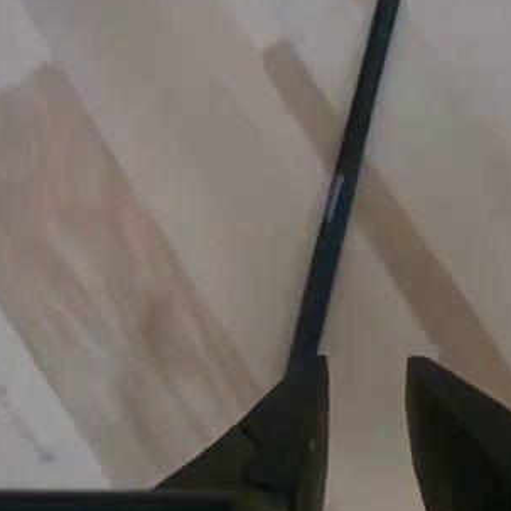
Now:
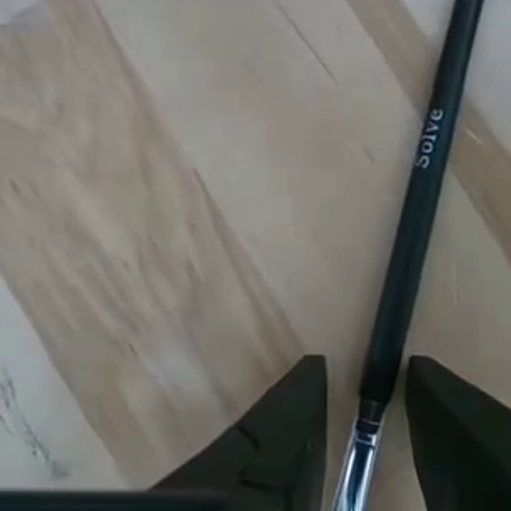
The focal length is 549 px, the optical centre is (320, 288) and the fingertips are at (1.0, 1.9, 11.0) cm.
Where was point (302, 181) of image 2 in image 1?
[238, 228]
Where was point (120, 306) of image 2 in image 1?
[95, 325]
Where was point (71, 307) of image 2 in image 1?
[54, 326]
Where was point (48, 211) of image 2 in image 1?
[34, 250]
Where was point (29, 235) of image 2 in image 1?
[19, 269]
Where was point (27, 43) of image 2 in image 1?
[14, 114]
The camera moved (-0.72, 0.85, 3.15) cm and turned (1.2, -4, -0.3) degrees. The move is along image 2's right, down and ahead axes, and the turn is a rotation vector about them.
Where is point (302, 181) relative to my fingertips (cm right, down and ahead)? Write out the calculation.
Match in image 1: (238, 228)
Lens distortion: small
With the camera's turn undone = (238, 228) rotated by (-1.2, 4, 0.3) degrees = (277, 240)
Disparity in y = 240 - 181 = 59 px
Pixels from centre = 240 - 288 = -48 px
Depth = (focal length * move down - pixels from centre * move ahead) / disparity = (549 * 0.85 - (-48) * 3.15) / 59 = (466.65 - (-151.2)) / 59 = 617.85 / 59 = 10.5 cm
Right of the camera = (x - centre x) * depth / focal length = (302 - 320) * 10.5 / 549 = -0.3 cm
Down from the camera = (y - centre y) * depth / focal length = (181 - 288) * 10.5 / 549 = -2.0 cm
From the fingertips = (right, down, depth) - fingertips = (-0.3, -2.0, 10.5) - (1.0, 1.9, 11.0) = (-1.3, -3.9, -0.5) cm
If I closed now, would that point be between the fingertips? no
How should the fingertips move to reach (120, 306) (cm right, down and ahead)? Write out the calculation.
Match in image 1: (95, 325)
Lens distortion: small
With the camera's turn undone = (95, 325) rotated by (-1.2, 4, 0.3) degrees = (138, 334)
Disparity in y = 334 - 306 = 28 px
Pixels from centre = 334 - 288 = 46 px
Depth = (focal length * move down - pixels from centre * move ahead) / disparity = (549 * 0.85 - 46 * 3.15) / 28 = (466.65 - 144.9) / 28 = 321.75 / 28 = 11.5 cm
Right of the camera = (x - centre x) * depth / focal length = (120 - 320) * 11.5 / 549 = -4.2 cm
Down from the camera = (y - centre y) * depth / focal length = (306 - 288) * 11.5 / 549 = 0.4 cm
From the fingertips = (right, down, depth) - fingertips = (-4.2, 0.4, 11.5) - (1.0, 1.9, 11.0) = (-5.2, -1.5, 0.5) cm
If I closed now, would that point be between the fingertips? no
